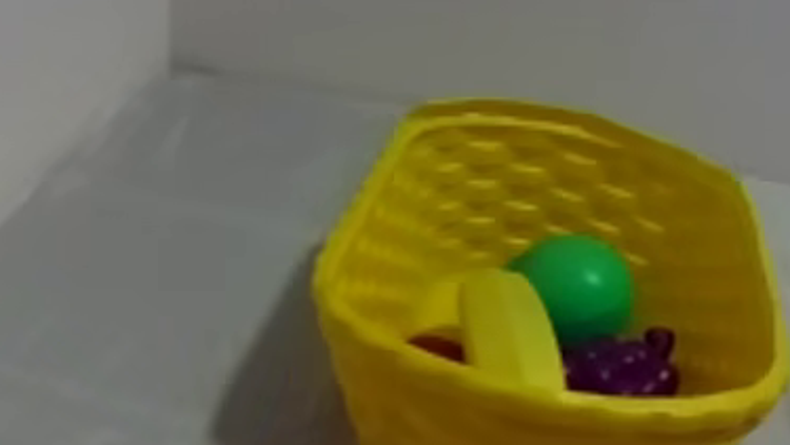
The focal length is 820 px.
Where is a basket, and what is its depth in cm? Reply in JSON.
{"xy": [502, 173], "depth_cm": 45.8}
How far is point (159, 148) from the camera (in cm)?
58.2
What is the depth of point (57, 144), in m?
0.534
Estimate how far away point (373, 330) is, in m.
0.280
